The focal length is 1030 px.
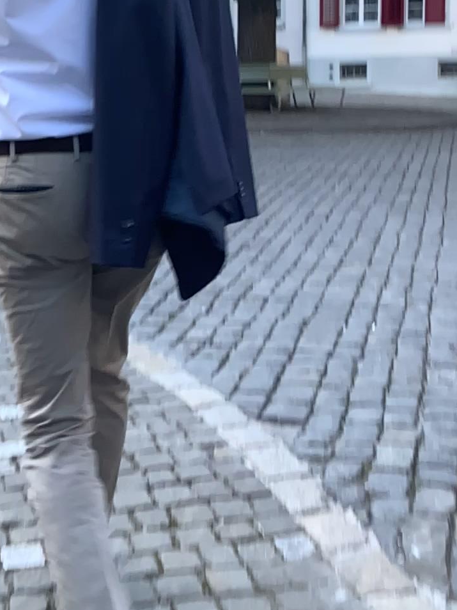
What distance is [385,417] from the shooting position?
11.5 feet

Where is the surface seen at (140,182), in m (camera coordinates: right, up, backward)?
(-0.15, 0.21, -1.75)

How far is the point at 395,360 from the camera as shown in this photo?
405cm

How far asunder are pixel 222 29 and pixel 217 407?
1981 millimetres

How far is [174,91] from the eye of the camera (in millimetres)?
1692

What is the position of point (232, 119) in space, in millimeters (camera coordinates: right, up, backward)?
(7, 323, -1776)

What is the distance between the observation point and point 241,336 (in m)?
4.43

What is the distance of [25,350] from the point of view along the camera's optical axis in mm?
1819

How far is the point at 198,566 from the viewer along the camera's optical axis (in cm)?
255

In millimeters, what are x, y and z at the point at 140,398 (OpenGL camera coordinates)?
(-307, -325, -3647)

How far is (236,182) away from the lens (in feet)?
5.63

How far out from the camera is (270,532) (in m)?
2.73

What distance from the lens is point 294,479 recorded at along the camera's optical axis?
3.05 meters
